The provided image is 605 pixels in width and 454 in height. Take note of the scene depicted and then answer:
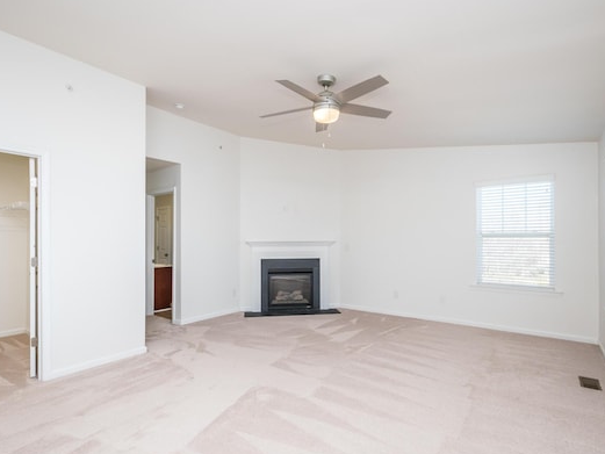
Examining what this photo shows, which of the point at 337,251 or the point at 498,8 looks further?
the point at 337,251

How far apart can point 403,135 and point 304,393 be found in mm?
3686

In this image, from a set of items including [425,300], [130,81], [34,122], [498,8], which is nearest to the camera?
[498,8]

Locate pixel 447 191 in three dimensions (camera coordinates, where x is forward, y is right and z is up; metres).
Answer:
(5.70, 2.22, 0.55)

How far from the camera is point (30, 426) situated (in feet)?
7.62

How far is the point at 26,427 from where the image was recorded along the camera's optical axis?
2307 mm

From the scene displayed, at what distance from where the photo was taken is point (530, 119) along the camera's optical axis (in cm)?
411

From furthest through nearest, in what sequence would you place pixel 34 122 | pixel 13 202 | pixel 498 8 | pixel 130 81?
pixel 13 202 > pixel 130 81 > pixel 34 122 > pixel 498 8

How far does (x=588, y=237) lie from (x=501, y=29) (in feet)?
11.6

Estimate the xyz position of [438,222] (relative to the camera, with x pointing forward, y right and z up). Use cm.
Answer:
(577, 210, 7)

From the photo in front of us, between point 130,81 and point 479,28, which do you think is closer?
point 479,28

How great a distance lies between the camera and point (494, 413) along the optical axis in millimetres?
2716

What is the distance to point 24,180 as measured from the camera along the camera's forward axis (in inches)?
188

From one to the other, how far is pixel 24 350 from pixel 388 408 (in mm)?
3947

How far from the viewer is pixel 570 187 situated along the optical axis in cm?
485

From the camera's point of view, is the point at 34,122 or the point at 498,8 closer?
the point at 498,8

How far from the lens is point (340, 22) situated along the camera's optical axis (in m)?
2.54

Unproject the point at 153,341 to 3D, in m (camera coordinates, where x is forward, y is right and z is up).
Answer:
(4.27, -1.79, -1.38)

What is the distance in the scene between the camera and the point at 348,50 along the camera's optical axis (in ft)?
9.54

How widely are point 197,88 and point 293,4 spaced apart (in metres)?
1.83

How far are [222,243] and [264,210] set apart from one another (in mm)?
934

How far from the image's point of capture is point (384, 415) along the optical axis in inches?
103

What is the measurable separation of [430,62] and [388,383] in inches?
107
